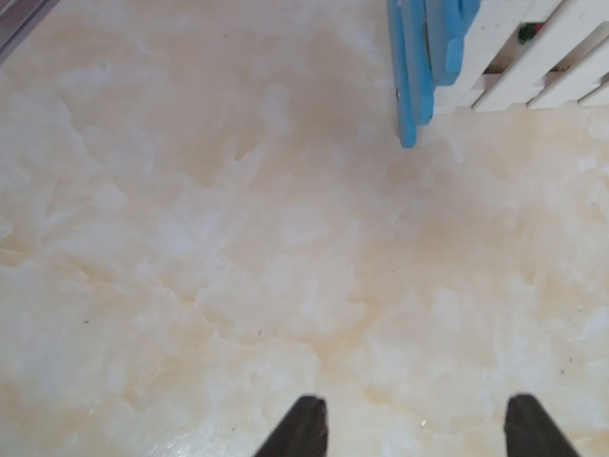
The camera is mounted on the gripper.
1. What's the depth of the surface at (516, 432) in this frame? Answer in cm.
8 centimeters
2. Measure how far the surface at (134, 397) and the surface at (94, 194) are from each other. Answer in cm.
9 centimeters
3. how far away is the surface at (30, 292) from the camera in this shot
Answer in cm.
22 centimeters
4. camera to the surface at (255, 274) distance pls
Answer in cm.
21 centimeters
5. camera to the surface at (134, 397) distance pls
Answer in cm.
21 centimeters
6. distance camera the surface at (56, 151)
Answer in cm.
22 centimeters
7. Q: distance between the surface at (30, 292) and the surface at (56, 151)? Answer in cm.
6 centimeters
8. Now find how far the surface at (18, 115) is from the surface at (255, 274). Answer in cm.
13 centimeters
